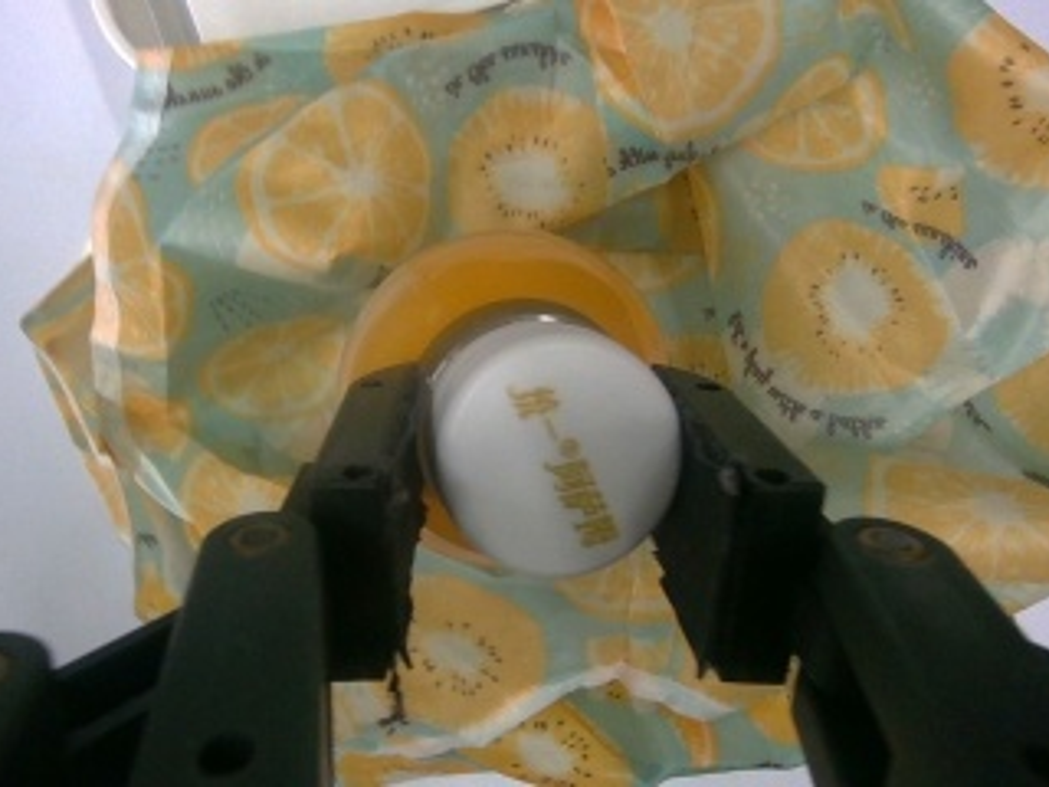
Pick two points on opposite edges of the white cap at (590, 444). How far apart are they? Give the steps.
Physical span ≈ 3.2 cm
Edges: (431, 444), (680, 444)
Span in pixels = 680 - 431 = 249 px
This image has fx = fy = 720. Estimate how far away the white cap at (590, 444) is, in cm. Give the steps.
Depth = focal length · physical span / span in pixels = 720 · 3.2 / 249 = 9.3 cm
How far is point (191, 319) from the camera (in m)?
0.185
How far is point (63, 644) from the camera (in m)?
0.250
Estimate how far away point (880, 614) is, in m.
0.061
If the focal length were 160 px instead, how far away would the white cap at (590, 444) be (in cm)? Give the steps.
Depth = focal length · physical span / span in pixels = 160 · 3.2 / 249 = 2.1 cm
